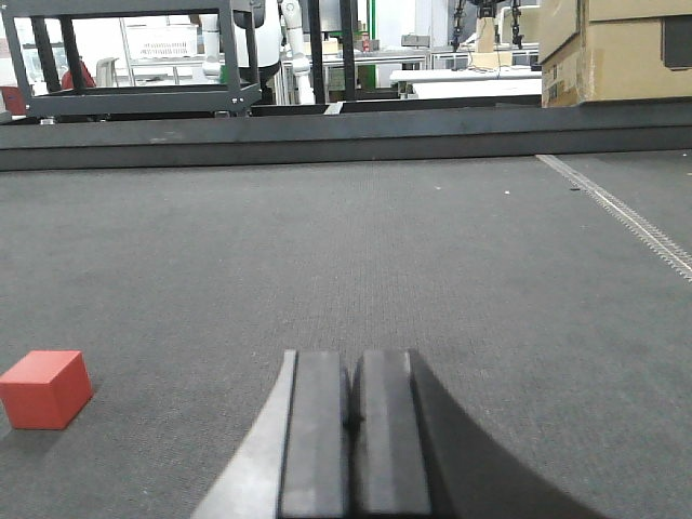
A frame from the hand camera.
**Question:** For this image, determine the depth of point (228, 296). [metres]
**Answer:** 0.488 m.

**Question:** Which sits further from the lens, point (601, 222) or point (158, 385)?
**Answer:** Point (601, 222).

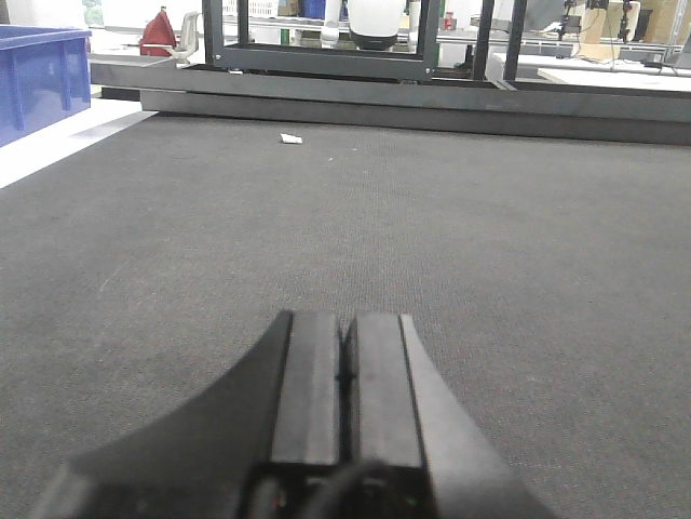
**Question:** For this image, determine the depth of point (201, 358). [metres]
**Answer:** 0.334 m.

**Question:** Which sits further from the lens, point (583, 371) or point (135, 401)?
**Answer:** Point (583, 371).

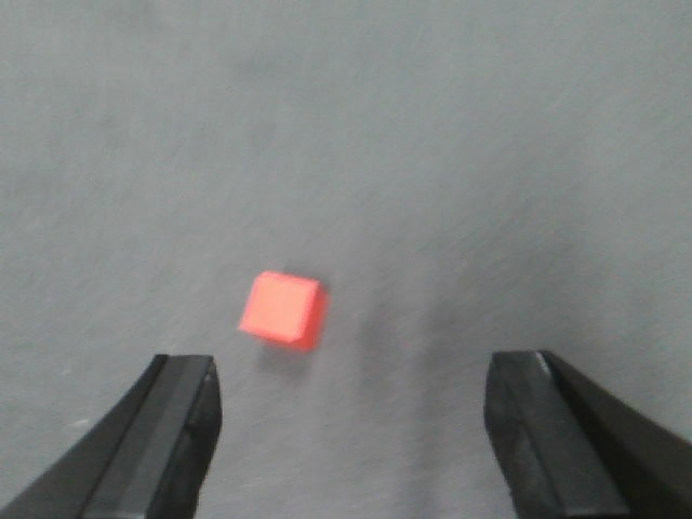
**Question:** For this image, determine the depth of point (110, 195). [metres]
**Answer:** 0.398 m.

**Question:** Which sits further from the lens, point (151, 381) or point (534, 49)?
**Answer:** Point (534, 49).

